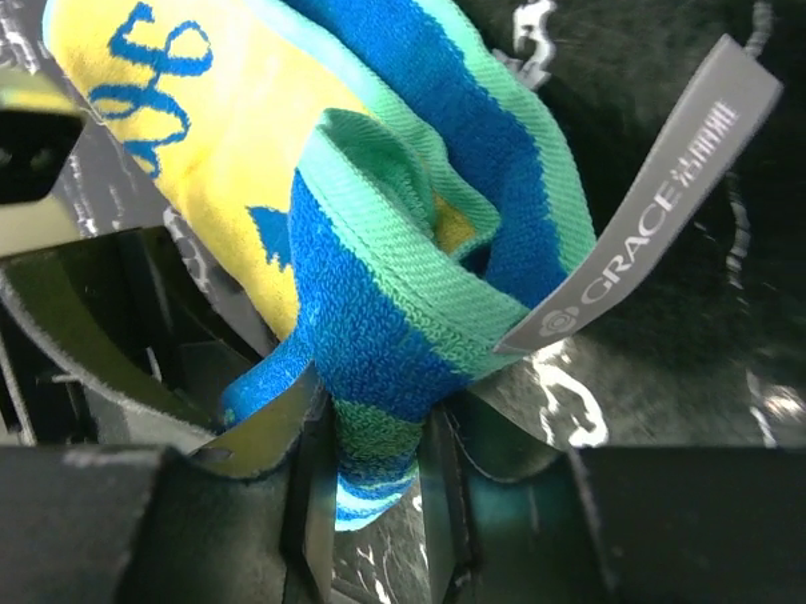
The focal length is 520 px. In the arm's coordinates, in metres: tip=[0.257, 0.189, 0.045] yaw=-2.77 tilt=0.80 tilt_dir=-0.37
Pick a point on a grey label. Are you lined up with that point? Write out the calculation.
Grey label: at (679, 184)
Going straight down, the gripper lands at: (442, 317)
Gap right in the picture ≈ 0.069 m
Gap up in the picture ≈ 0.056 m
Picture right, in the arm's axes = (cos(yaw), sin(yaw)) = (cos(-2.77), sin(-2.77)) = (-0.932, -0.363)
Picture up, in the arm's axes = (-sin(yaw), cos(yaw)) = (0.363, -0.932)
Move = gap right × picture right + gap up × picture up = 0.069 × (-0.932, -0.363) + 0.056 × (0.363, -0.932) = (-0.044, -0.077) m
Goal = tip + move = (0.257, 0.189) + (-0.044, -0.077) = (0.213, 0.112) m
Distance to move = √((-0.044)² + (-0.077)²) = 0.089 m
Lined up (within 0.02 m)? 0.089 ≥ 0.02, so no
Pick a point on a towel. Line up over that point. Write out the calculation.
Towel: at (347, 200)
Going straight down, the gripper lands at: (442, 317)
Gap right in the picture ≈ 0.017 m (measured in the arm's xy plane; from this camera angle, the point appears left of the landing spot)
Gap up in the picture ≈ 0.052 m
Picture right, in the arm's axes = (cos(yaw), sin(yaw)) = (cos(-2.77), sin(-2.77)) = (-0.932, -0.363)
Picture up, in the arm's axes = (-sin(yaw), cos(yaw)) = (0.363, -0.932)
Move = gap right × picture right + gap up × picture up = 0.017 × (-0.932, -0.363) + 0.052 × (0.363, -0.932) = (0.003, -0.055) m
Goal = tip + move = (0.257, 0.189) + (0.003, -0.055) = (0.260, 0.134) m
Distance to move = √(0.003² + (-0.055)²) = 0.055 m
Lined up to begin with (within 0.02 m)? 0.055 ≥ 0.02, so no
